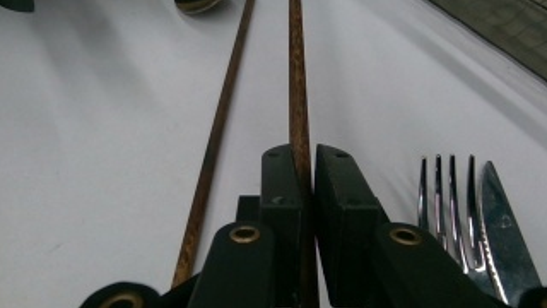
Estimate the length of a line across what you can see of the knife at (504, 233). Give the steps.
Actual span: about 1.5 cm
Edges: (482, 242), (519, 227)
Span in pixels = sqrt((519 - 482)^2 + (242 - 227)^2) = 40 px
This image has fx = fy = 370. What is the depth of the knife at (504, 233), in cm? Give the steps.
Distance from the camera = focal length * actual span / span in pixels = 370 * 1.5 / 40 = 13.9 cm
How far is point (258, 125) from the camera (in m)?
0.180
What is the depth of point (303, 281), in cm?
7.9
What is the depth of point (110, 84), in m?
0.204
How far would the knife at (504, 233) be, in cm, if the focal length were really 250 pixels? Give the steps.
Distance from the camera = focal length * actual span / span in pixels = 250 * 1.5 / 40 = 9.4 cm
